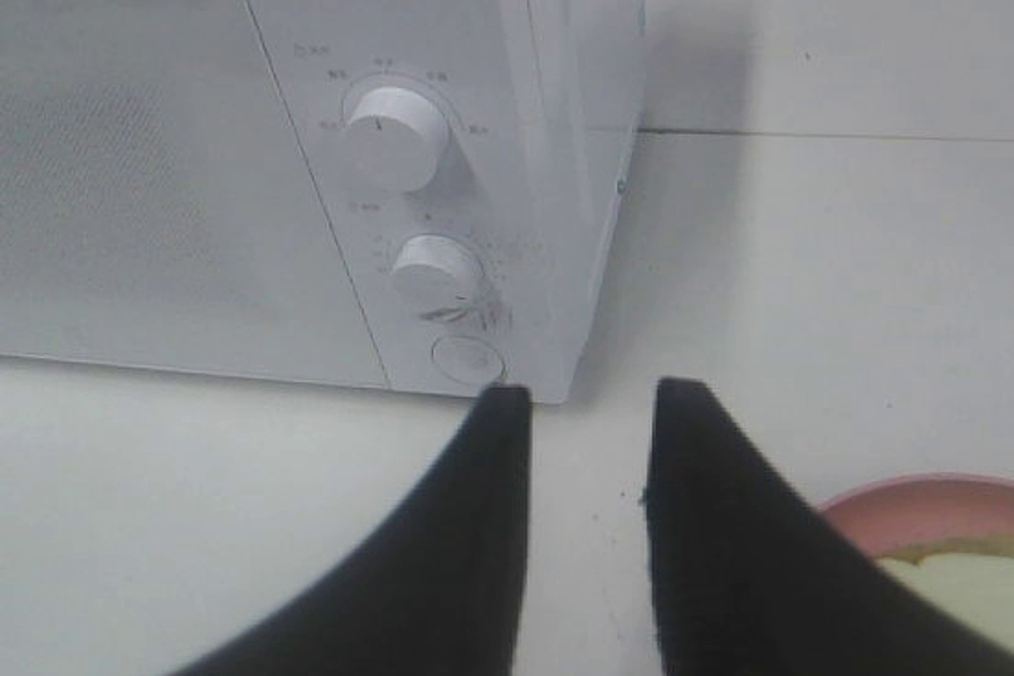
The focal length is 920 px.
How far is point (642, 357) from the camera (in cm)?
49.0
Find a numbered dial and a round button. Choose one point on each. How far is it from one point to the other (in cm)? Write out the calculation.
Numbered dial: pixel (438, 274), depth ≈ 37.6 cm
Round button: pixel (397, 135), depth ≈ 33.0 cm
Difference in the image plane ≈ 5.4 cm
Depth difference = 37.6 - 33.0 = 4.6 cm
Total distance = √(difference in the image plane² + depth difference²) = √(5.4² + 4.6²) = 7.1 cm
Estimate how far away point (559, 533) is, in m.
0.42
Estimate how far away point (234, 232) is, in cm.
40.7
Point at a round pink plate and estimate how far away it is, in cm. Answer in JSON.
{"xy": [908, 511], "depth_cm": 38.5}
